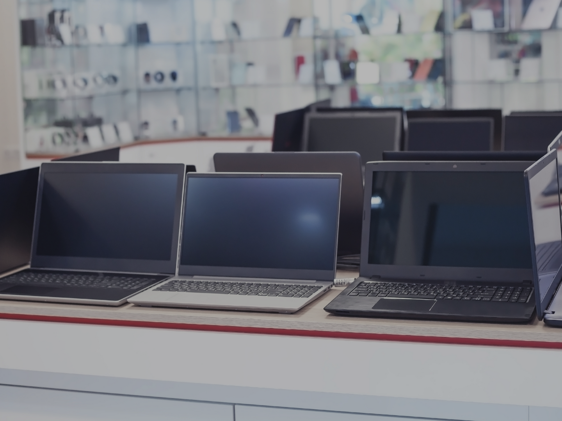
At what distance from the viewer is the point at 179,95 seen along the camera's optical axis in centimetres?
701

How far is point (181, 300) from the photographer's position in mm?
2010

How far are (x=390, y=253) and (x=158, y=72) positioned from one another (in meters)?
5.12

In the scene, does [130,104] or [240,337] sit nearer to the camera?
[240,337]

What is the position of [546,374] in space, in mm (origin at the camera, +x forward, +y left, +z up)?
(1715, -566, -350)

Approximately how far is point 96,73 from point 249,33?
4.41ft

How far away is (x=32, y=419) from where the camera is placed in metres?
2.32

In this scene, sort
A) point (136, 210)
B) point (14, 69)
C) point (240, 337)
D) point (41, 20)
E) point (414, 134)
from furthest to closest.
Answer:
point (14, 69), point (41, 20), point (414, 134), point (136, 210), point (240, 337)

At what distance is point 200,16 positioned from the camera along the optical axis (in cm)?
685

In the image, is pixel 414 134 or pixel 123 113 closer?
pixel 414 134

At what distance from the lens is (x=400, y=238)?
2.08 meters

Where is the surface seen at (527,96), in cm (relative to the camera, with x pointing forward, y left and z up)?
(626, -192, 88)

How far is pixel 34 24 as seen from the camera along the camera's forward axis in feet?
19.1

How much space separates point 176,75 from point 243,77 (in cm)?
58

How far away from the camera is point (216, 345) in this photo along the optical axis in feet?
6.39

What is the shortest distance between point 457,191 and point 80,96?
468cm

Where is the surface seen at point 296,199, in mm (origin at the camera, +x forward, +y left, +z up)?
(2172, -42, 30)

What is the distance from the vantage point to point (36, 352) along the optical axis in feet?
6.89

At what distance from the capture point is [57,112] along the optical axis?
6.03m

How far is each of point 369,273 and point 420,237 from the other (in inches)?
6.4

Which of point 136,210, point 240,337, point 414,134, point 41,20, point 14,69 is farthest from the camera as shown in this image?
point 14,69

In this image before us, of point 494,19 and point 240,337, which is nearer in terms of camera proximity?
point 240,337

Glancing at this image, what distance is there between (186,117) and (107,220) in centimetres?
477
